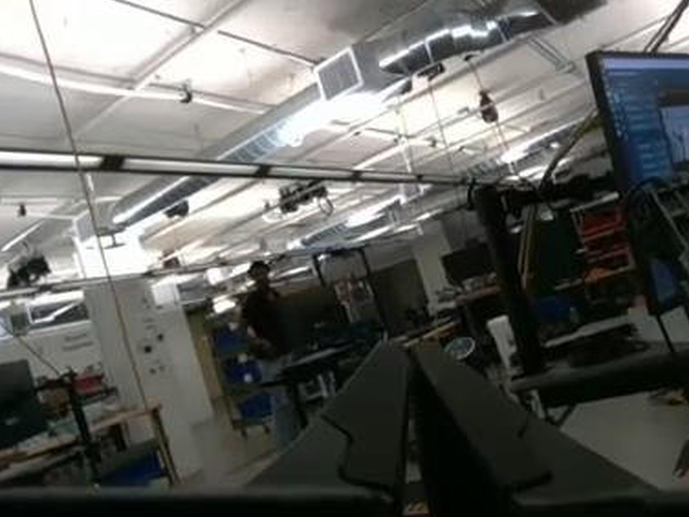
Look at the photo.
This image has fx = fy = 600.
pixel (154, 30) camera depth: 333 cm.
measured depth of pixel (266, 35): 369 cm.
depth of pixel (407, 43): 360 cm.
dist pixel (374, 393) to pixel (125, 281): 535 cm.
